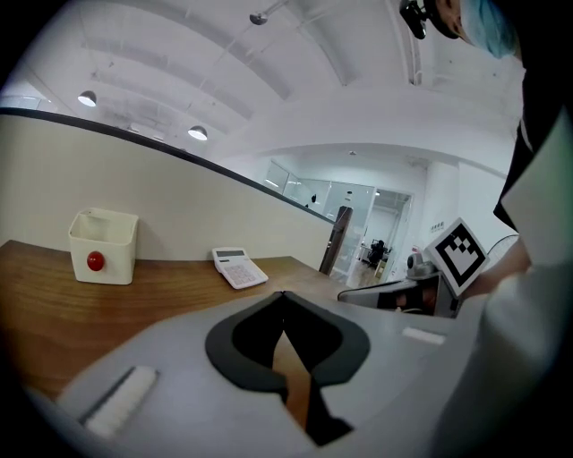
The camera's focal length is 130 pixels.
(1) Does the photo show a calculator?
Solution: Yes.
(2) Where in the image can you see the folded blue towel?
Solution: I can't see the folded blue towel here.
